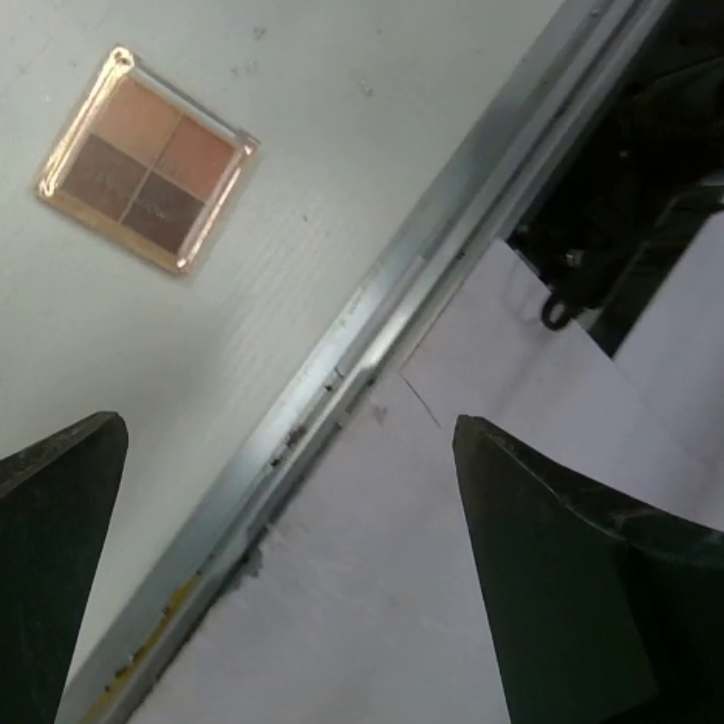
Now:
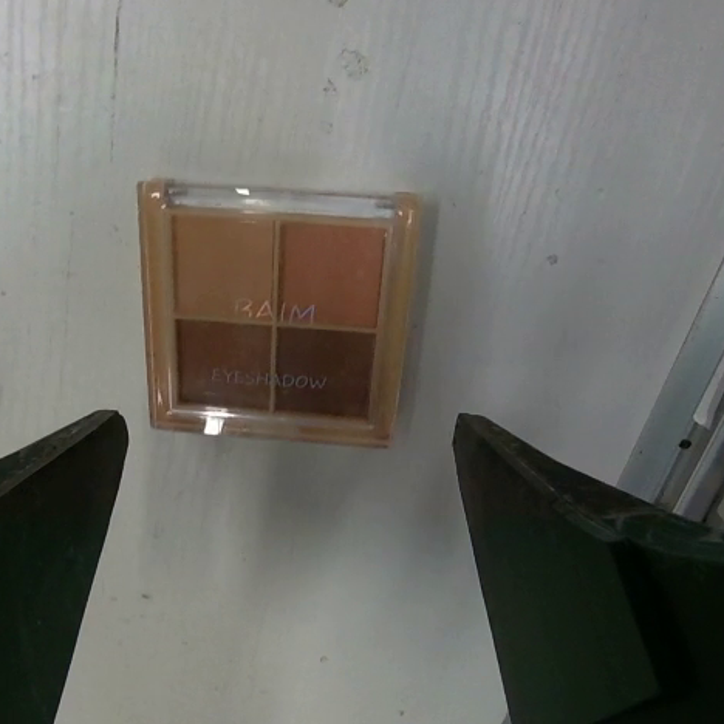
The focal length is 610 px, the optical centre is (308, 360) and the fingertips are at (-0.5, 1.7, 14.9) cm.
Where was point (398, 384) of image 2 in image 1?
[202, 240]
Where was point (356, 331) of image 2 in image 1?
[195, 197]
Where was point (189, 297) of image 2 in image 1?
[107, 126]
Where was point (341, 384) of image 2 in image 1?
[172, 223]
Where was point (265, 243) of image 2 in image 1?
[169, 120]
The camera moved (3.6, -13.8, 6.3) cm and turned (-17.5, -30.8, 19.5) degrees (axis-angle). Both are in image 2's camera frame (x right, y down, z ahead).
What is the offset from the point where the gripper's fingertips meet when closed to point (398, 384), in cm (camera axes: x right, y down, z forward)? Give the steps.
Same point in image 1: (202, 240)
Lens distortion: small
Without the rotation = (202, 240) rotated by (17.5, 30.8, -19.5) degrees = (467, 7)
Shift in y = 7 - 384 = -377 px
Pixels from centre = 7 - 360 = -353 px
Depth = (focal length * move down - pixels from centre * move ahead) / shift = (610 * (-13.8) - (-353) * 6.3) / (-377) = (-8418 - (-2223.9)) / (-377) = -6194.1 / (-377) = 16.4 cm
Right of the camera = (x - centre x) * depth / focal length = (398 - 308) * 16.4 / 610 = 2.4 cm
Down from the camera = (y - centre y) * depth / focal length = (384 - 360) * 16.4 / 610 = 0.6 cm
From the fingertips = (right, down, depth) - fingertips = (2.4, 0.6, 16.4) - (-0.5, 1.7, 14.9) = (2.9, -1.1, 1.5) cm
Between the fingers? no
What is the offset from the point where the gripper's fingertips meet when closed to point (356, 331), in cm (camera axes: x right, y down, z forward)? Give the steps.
Same point in image 1: (195, 197)
Lens distortion: small
Without the rotation = (195, 197) rotated by (17.5, 30.8, -19.5) degrees = (442, -38)
Shift in y = -38 - 331 = -369 px
Pixels from centre = -38 - 360 = -398 px
Depth = (focal length * move down - pixels from centre * move ahead) / shift = (610 * (-13.8) - (-398) * 6.3) / (-369) = (-8418 - (-2507.4)) / (-369) = -5910.6 / (-369) = 16.0 cm
Right of the camera = (x - centre x) * depth / focal length = (356 - 308) * 16.0 / 610 = 1.3 cm
Down from the camera = (y - centre y) * depth / focal length = (331 - 360) * 16.0 / 610 = -0.8 cm
From the fingertips = (right, down, depth) - fingertips = (1.3, -0.8, 16.0) - (-0.5, 1.7, 14.9) = (1.8, -2.5, 1.1) cm
Between the fingers? no
